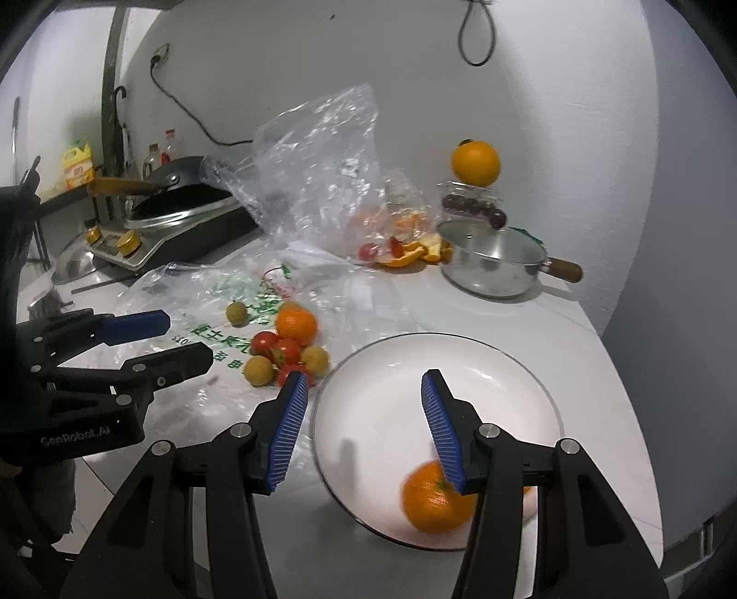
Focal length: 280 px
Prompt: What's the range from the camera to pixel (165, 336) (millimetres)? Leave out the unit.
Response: 260

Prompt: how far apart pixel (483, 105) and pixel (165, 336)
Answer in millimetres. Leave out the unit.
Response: 694

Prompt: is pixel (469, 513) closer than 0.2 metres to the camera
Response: Yes

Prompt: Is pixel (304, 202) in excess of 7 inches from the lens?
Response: Yes

